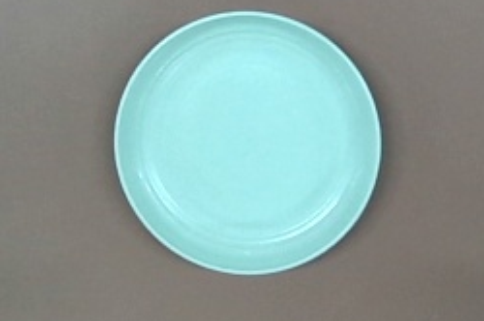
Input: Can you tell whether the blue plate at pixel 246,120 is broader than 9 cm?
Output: Yes
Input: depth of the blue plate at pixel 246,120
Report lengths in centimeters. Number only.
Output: 57.1
